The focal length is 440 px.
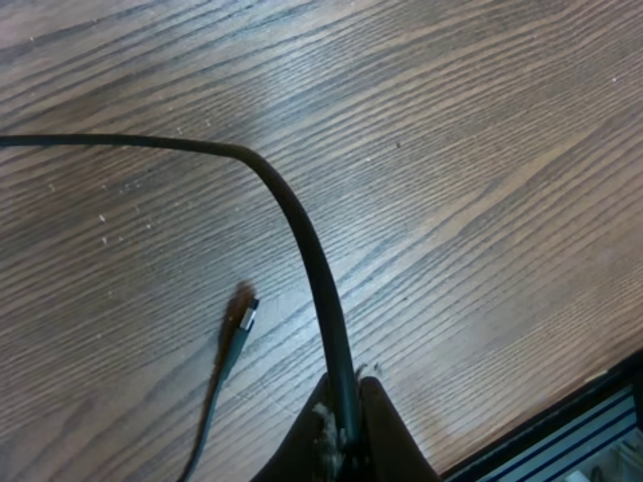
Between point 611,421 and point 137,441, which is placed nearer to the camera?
point 137,441

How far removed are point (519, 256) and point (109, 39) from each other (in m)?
0.248

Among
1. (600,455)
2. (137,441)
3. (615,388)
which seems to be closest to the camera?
(137,441)

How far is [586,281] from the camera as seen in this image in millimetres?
293

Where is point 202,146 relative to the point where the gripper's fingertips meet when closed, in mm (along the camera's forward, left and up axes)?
(109, 61, 77)

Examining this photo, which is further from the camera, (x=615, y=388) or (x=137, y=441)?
(x=615, y=388)

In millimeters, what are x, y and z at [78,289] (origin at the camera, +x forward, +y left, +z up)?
(217, 116, -23)

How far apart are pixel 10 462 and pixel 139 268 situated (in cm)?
13.0

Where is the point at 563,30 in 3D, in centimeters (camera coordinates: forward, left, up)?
(22.4, -13.1, 11.4)

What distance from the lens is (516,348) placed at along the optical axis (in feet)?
0.986

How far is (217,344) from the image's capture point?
0.244 meters

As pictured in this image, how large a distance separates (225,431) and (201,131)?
0.177 metres

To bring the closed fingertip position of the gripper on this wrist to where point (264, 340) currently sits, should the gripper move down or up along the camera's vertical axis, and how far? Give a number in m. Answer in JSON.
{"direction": "down", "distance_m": 0.023}

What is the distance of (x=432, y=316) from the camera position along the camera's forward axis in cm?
27.2

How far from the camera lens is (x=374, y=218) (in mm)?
239

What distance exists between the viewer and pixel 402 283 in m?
0.258

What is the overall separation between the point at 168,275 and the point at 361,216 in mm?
103

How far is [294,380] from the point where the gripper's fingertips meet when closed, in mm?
179

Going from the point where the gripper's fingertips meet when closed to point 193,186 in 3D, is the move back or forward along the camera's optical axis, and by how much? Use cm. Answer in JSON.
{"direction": "forward", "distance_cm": 11.6}

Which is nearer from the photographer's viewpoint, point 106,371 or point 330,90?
point 330,90

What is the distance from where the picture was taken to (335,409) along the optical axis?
75 millimetres

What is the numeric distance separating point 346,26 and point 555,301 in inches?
8.99

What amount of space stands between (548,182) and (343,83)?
0.142 m

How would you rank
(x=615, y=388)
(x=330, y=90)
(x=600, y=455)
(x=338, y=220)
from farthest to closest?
(x=600, y=455) > (x=615, y=388) > (x=338, y=220) > (x=330, y=90)

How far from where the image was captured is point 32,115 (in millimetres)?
187

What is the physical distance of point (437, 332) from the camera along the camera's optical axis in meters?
0.277

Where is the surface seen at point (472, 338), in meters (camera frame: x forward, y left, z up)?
(0.287, -0.102, -0.066)
